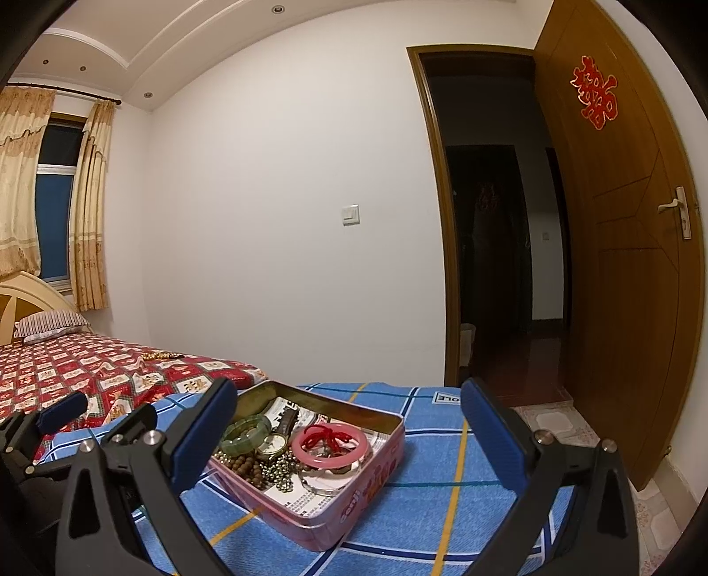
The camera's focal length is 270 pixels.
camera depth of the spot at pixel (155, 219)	1.76 meters
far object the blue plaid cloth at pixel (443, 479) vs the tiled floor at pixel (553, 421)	the tiled floor
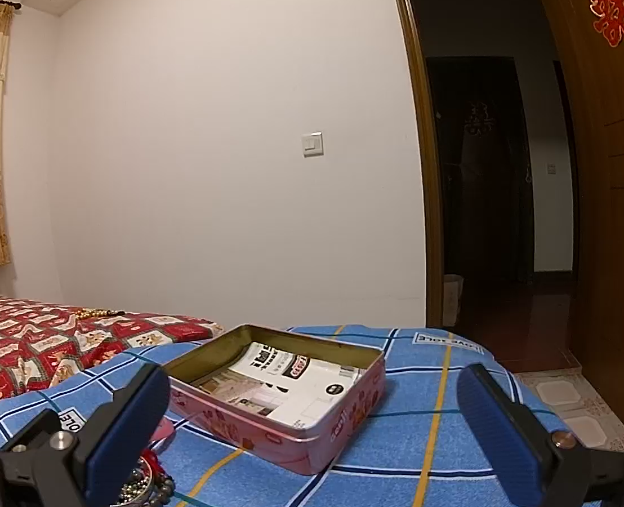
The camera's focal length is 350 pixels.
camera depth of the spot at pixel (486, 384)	0.09 meters
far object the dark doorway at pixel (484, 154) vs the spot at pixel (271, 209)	the dark doorway at pixel (484, 154)
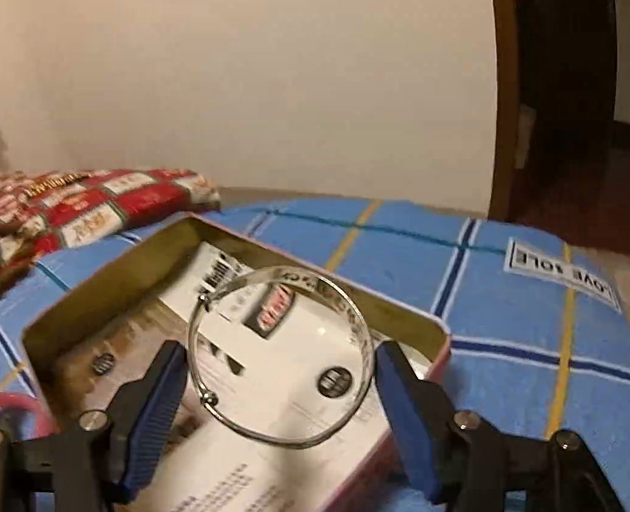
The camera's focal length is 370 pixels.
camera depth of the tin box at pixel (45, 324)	0.19 meters
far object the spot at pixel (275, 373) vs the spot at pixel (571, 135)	the spot at pixel (571, 135)
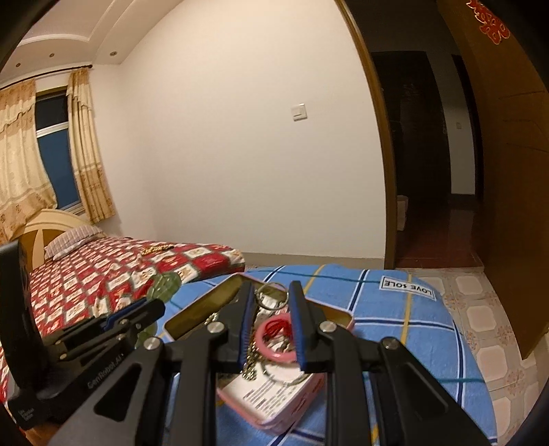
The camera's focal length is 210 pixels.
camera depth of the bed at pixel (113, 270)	0.57 meters
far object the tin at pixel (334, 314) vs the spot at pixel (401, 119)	the spot at pixel (401, 119)
